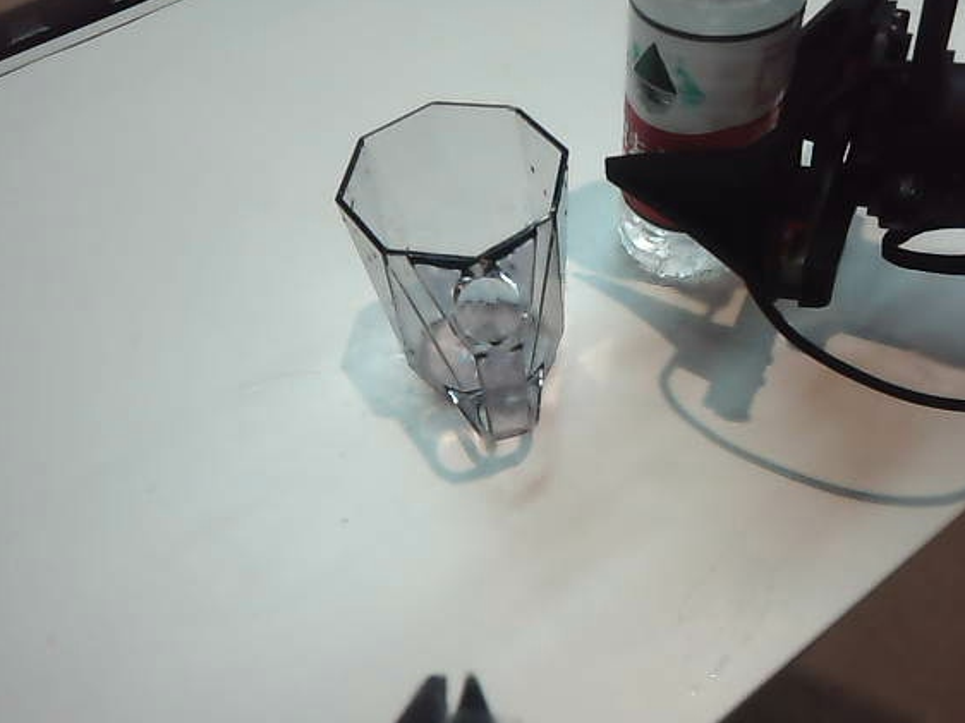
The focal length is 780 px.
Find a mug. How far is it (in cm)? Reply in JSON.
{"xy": [462, 267], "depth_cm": 24.5}
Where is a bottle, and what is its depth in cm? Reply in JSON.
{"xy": [708, 103], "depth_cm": 28.3}
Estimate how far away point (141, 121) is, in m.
0.458
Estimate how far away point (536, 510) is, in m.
0.307
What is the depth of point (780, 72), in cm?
28.0
